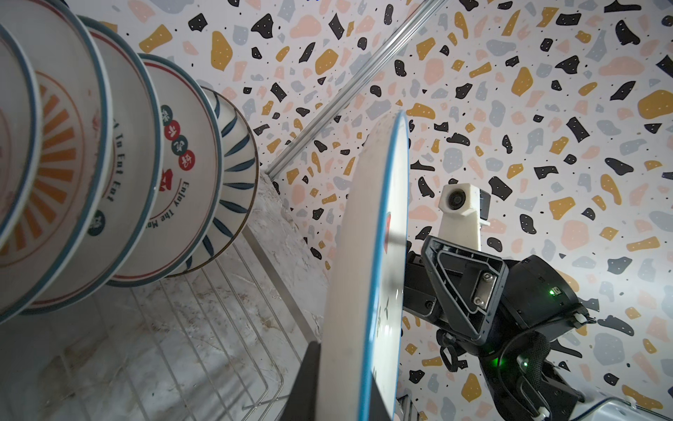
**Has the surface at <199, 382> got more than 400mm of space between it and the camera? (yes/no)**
No

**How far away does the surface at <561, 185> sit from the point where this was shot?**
554mm

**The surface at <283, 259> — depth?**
540mm

